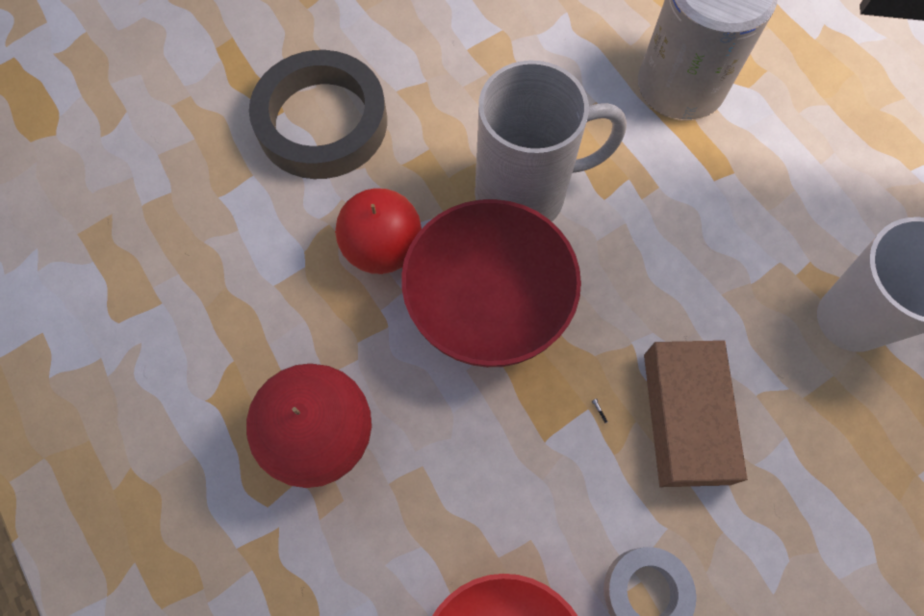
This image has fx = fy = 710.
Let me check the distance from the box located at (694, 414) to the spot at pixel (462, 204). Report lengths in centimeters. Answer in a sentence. The distance separating the box located at (694, 414) and the spot at pixel (462, 204) is roughly 21.2 cm.
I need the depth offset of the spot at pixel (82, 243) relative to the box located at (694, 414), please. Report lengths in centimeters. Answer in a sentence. The extra depth of the spot at pixel (82, 243) over the box located at (694, 414) is 7.7 cm.
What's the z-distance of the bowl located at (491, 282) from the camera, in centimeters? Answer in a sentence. The distance from the camera to the bowl located at (491, 282) is 53.4 cm.
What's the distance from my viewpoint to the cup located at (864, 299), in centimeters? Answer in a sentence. Measured from the camera, the cup located at (864, 299) is 45.7 cm away.
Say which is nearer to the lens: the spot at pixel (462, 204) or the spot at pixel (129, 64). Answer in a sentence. The spot at pixel (462, 204) and the spot at pixel (129, 64) differ in depth, and the closer of them is the spot at pixel (462, 204).
